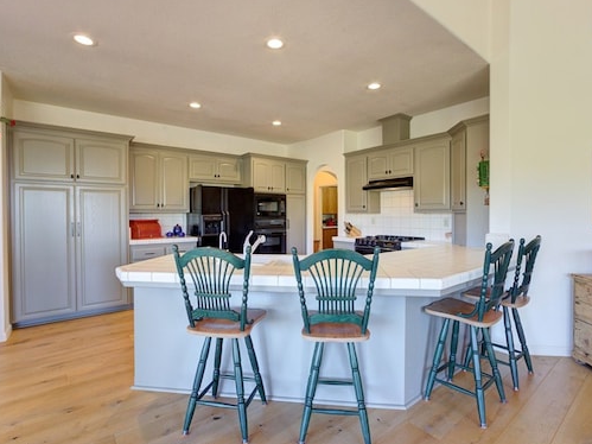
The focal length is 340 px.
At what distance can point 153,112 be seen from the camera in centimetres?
440

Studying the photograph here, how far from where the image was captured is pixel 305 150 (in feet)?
20.0

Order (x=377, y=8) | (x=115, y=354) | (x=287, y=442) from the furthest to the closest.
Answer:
(x=115, y=354) → (x=377, y=8) → (x=287, y=442)

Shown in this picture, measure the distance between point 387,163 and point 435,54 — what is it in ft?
6.54

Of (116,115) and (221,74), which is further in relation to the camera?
(116,115)

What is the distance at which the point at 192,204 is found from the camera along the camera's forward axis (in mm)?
5039

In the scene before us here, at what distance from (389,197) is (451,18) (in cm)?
284

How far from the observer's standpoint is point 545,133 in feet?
9.19

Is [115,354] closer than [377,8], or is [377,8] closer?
[377,8]

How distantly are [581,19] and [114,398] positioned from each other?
14.7ft

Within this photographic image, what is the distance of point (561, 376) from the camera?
2454 millimetres

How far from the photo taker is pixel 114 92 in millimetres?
3645

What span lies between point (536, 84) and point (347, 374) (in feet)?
9.11

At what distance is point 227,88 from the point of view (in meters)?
3.54

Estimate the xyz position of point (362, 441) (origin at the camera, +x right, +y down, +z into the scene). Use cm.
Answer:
(35, 115, 179)

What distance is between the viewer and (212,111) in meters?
4.32

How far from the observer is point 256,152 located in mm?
6027

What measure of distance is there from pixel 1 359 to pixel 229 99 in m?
3.20

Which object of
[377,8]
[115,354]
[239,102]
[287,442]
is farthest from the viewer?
[239,102]

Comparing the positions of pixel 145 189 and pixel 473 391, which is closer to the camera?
pixel 473 391

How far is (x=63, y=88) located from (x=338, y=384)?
3871mm

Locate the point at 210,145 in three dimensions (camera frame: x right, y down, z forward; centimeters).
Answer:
(-136, -123, 546)

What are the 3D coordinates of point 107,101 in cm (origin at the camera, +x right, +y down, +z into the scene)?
(-218, -139, 396)
